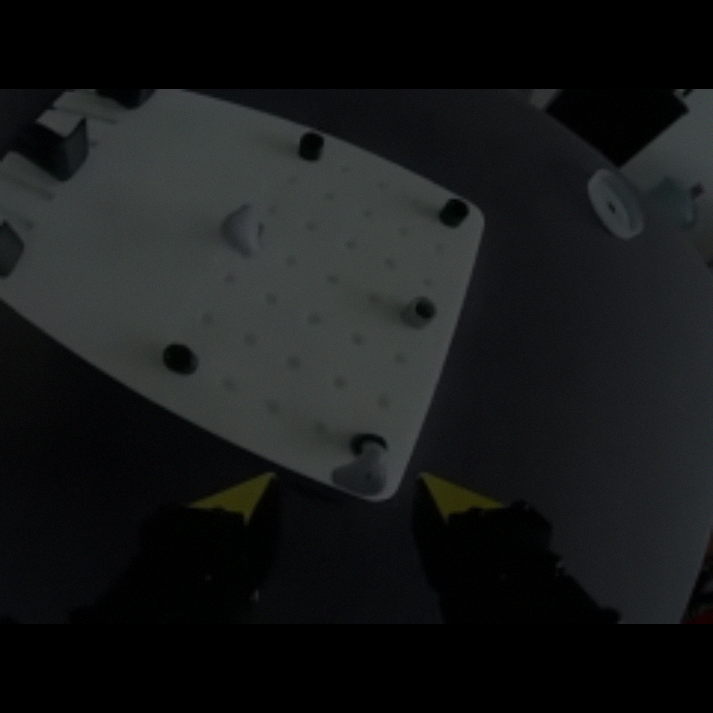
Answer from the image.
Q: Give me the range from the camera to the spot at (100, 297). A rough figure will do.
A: Its depth is about 13 centimetres.
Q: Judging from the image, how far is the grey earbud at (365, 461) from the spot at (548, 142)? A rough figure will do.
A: Roughly 29 centimetres.
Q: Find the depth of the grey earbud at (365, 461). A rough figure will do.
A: Approximately 11 centimetres.
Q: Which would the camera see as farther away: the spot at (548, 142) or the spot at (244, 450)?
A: The spot at (548, 142) is farther.
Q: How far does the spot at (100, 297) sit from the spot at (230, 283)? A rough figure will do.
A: roughly 6 centimetres
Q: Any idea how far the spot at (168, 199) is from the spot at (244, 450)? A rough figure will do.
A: Just about 12 centimetres.
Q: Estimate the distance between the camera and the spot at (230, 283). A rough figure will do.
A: That's 15 centimetres.
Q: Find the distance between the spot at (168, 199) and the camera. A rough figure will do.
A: That's 15 centimetres.
